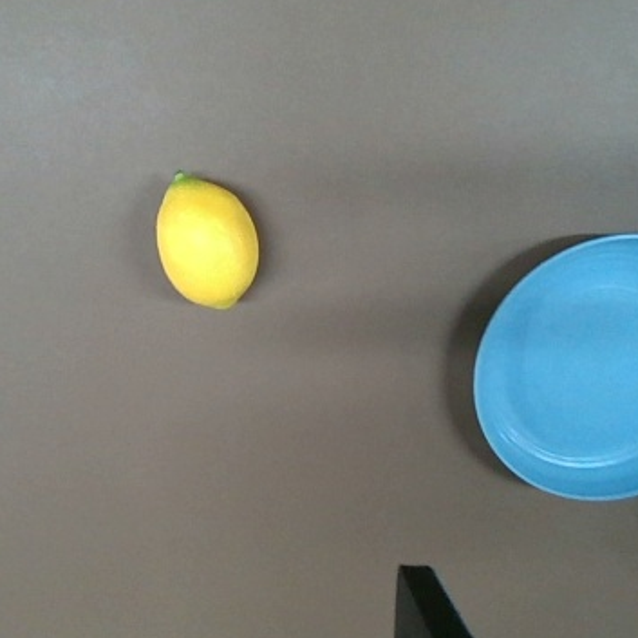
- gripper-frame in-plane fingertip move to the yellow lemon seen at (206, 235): 0.008 metres to the left, 0.099 metres up
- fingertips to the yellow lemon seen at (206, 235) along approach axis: 0.279 metres
